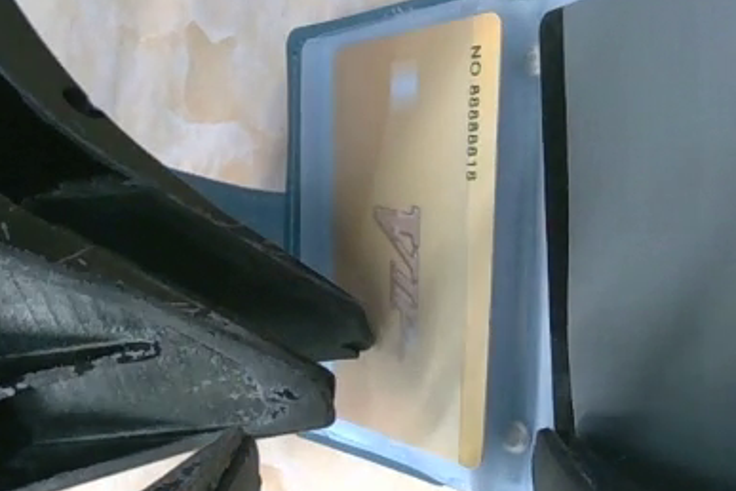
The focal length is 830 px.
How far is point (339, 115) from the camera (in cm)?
18.6
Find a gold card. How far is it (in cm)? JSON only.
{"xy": [417, 78], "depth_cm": 16.5}
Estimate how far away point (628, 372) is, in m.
0.13
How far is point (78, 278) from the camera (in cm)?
14.5
